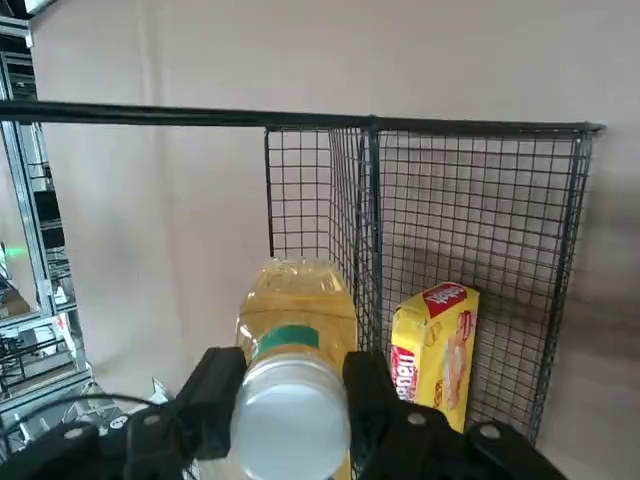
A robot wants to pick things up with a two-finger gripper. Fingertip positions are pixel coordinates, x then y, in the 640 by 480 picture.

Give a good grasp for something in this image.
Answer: [[535, 320], [572, 330]]

